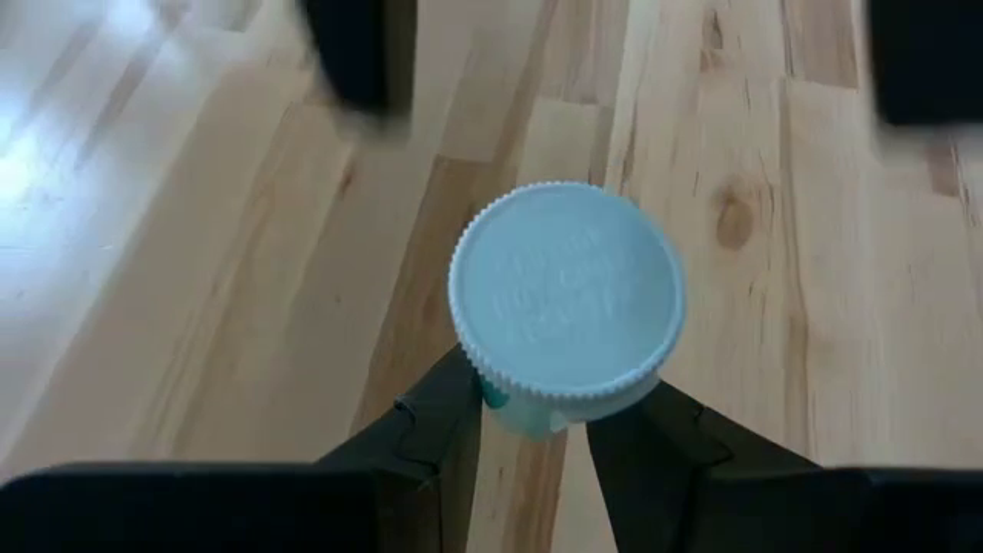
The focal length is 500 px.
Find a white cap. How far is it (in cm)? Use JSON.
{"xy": [564, 283], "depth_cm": 6.0}
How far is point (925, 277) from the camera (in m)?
0.229
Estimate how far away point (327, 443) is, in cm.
20.3
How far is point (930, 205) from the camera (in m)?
0.244
